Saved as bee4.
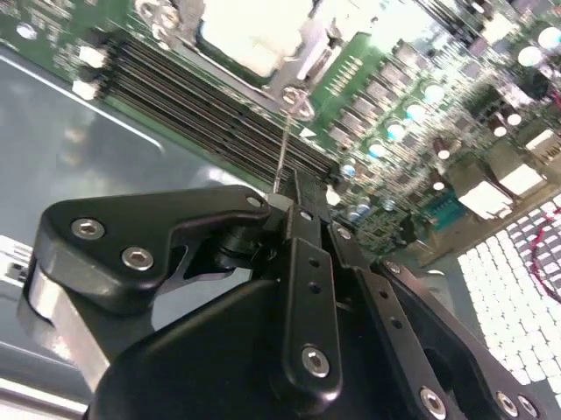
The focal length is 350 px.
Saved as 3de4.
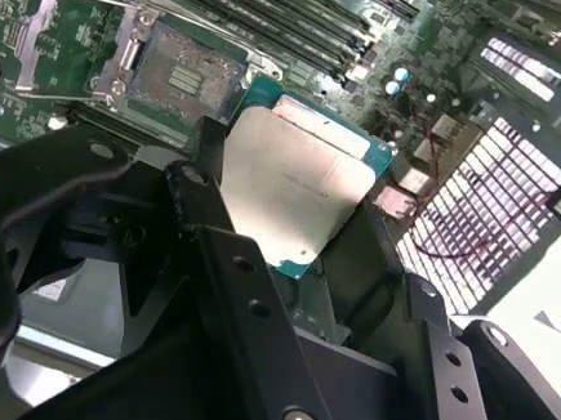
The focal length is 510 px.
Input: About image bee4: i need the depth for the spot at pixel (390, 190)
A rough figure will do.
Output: 225 millimetres
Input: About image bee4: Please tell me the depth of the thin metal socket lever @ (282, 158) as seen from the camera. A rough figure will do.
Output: 211 millimetres
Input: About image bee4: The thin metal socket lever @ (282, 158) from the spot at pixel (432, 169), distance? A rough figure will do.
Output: 91 millimetres
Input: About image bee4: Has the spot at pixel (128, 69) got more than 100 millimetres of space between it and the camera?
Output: yes
